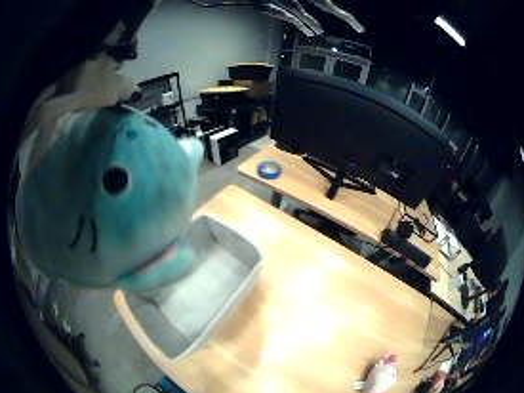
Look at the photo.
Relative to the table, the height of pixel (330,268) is 0 mm.
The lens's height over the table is 486 mm.
